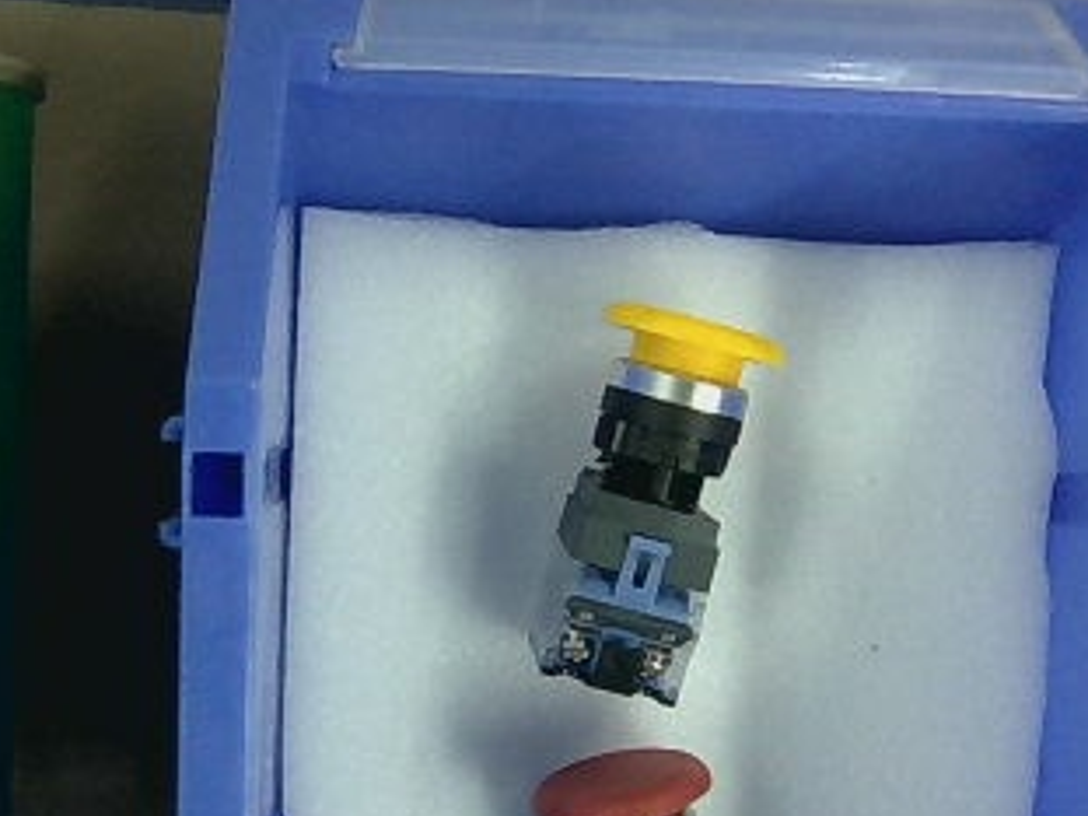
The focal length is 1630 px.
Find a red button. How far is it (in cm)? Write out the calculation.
Pixel: (634, 796)
Edges: (533, 808), (707, 787)
Size in pixels = sqrt((707 - 533)^2 + (808 - 787)^2) = 175 px
Actual size ≈ 3.7 cm
Distance from the camera = focal length * actual size / size in pixels = 1630 * 3.7 / 175 = 34.5 cm
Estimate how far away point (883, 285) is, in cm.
36.7
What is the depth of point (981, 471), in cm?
36.9
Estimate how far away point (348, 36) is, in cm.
32.2
